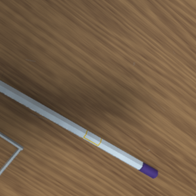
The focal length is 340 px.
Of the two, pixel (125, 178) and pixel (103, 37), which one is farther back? Pixel (125, 178).
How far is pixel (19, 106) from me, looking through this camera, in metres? About 0.231 meters.
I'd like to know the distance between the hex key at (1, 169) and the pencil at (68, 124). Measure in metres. About 0.063 meters.
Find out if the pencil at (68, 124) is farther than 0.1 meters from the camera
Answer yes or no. Yes.
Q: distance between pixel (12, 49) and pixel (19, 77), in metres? About 0.019 meters.
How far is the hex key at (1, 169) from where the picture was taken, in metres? About 0.245 meters.
